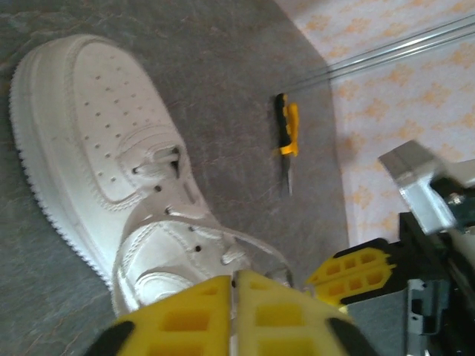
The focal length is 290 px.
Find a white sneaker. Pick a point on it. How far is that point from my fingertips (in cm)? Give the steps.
Where the fingertips would meet: pixel (237, 286), depth: about 9.4 cm
White sneaker: pixel (101, 144), depth: about 15.6 cm
Forward = object depth - fingertip depth = 15.6 - 9.4 = 6.2 cm
Right of the fingertips: about -7.2 cm
Down from the fingertips: about -5.3 cm
Total distance = sqrt(forward^2 + right^2 + down^2) = sqrt(6.2^2 + (-7.2)^2 + (-5.3)^2) = 10.9 cm
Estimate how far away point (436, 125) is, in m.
0.66
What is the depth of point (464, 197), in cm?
13.5
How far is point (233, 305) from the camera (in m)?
0.07
